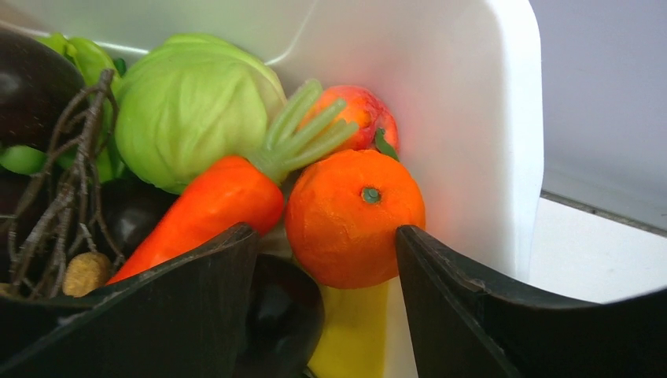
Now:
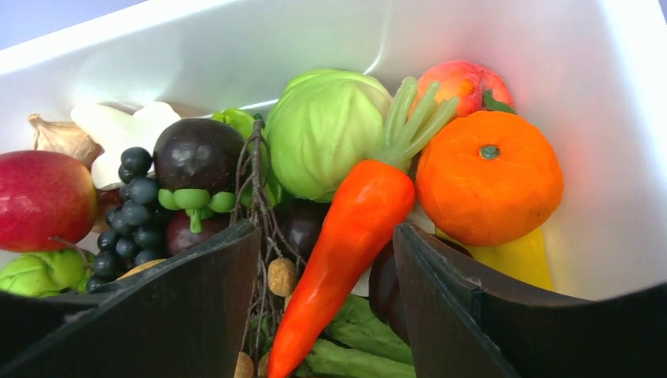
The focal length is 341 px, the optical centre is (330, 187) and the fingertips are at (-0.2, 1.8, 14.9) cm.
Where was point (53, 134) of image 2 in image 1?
out of view
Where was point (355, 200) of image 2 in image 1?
[210, 203]
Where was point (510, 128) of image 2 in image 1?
[395, 178]
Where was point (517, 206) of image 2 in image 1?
[382, 258]
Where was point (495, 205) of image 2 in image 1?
[361, 252]
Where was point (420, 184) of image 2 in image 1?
[292, 207]
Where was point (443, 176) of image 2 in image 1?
[319, 206]
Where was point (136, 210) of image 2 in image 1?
out of view
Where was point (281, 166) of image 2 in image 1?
[125, 136]
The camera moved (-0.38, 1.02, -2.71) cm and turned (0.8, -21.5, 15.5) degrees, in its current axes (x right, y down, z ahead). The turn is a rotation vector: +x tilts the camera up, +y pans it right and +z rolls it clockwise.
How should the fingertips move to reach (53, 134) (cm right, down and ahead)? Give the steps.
Match in image 1: out of view, so can't triangulate
Estimated depth ≈ 26.7 cm
Right of the camera ≈ -22.1 cm
Down from the camera ≈ -4.2 cm
From the fingertips = (right, down, depth) − fingertips = (-22.1, -4.2, 26.7) − (-0.2, 1.8, 14.9) = (-21.9, -6.0, 11.8) cm
Would the fingertips close on that exact spot? no
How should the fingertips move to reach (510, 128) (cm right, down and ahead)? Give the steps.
Match in image 1: (395, 178)
Lens distortion: small, but the point shifts too little to triangulate reliably
Estimated depth ≈ 16.9 cm
Right of the camera = (x − centre x) × depth ÷ focal length = (510 − 330) × 16.9 ÷ 341 = 8.9 cm
Down from the camera = (y − centre y) × depth ÷ focal length = (128 − 187) × 16.9 ÷ 341 = -2.9 cm
From the fingertips = (right, down, depth) − fingertips = (8.9, -2.9, 16.9) − (-0.2, 1.8, 14.9) = (9.1, -4.7, 2.0) cm
Would the fingertips close on that exact spot? no
